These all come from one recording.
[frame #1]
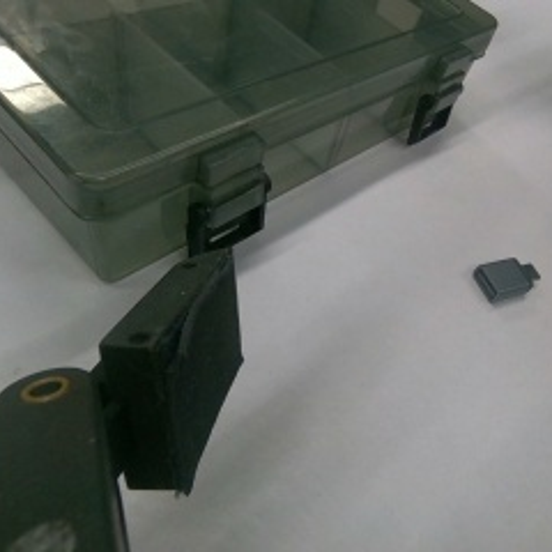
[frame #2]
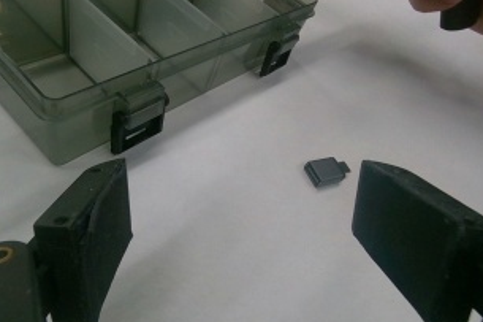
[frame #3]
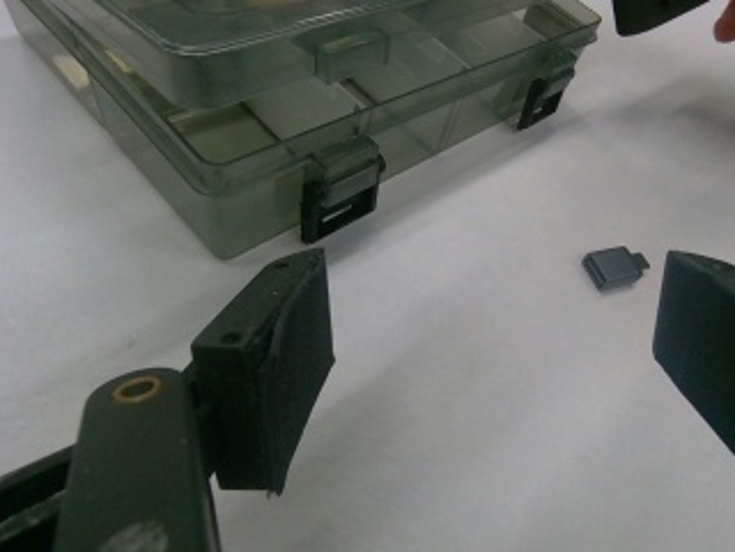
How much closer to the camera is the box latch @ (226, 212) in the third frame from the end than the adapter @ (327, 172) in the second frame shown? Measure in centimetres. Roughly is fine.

4

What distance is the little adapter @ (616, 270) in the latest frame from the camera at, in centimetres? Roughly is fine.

19

